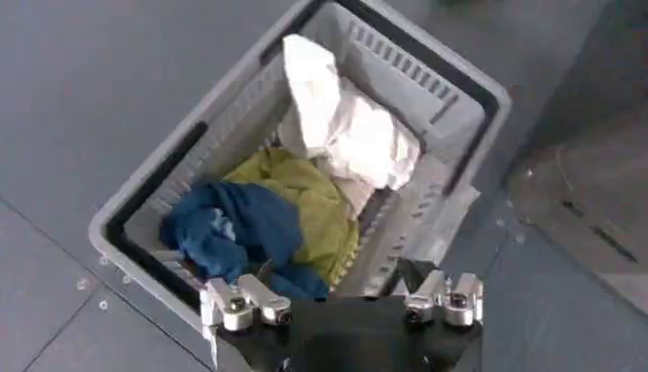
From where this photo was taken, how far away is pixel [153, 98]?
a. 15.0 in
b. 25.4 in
b

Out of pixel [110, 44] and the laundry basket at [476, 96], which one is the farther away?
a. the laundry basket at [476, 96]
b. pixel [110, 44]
b

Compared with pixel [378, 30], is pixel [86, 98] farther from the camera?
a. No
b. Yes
b

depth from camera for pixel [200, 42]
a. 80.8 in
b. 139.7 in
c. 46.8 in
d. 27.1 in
d

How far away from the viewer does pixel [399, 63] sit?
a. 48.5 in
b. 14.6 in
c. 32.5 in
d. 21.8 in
d

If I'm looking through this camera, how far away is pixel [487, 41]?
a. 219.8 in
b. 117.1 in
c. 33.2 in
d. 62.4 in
c

